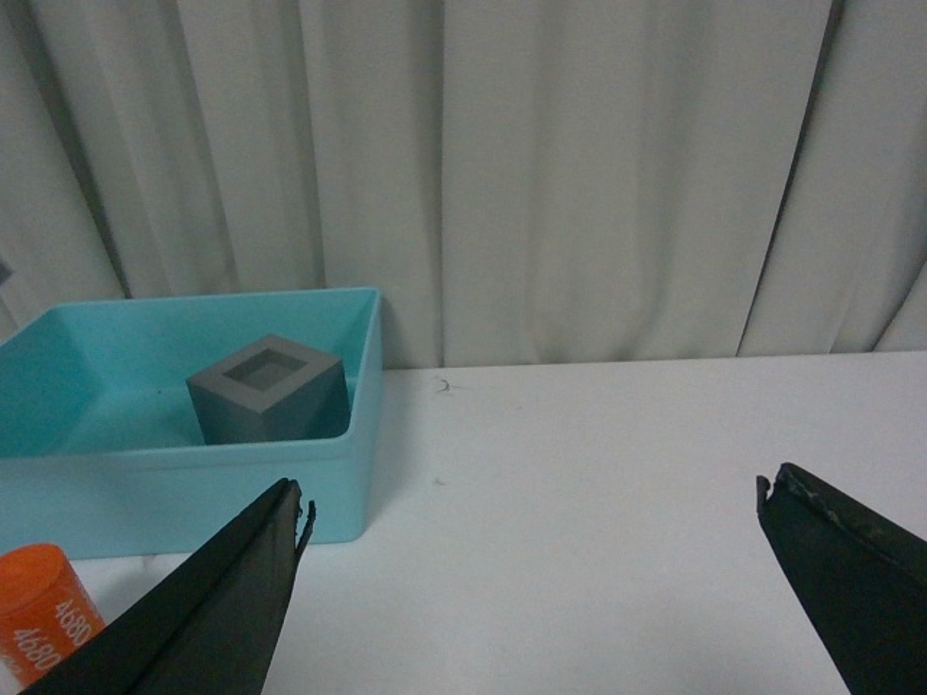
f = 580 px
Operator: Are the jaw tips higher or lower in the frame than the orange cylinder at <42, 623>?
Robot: Higher.
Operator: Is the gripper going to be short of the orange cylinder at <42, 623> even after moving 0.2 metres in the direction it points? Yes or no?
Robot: No.
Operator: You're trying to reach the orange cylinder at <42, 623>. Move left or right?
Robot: left
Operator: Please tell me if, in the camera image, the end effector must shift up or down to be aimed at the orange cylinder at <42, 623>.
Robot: down
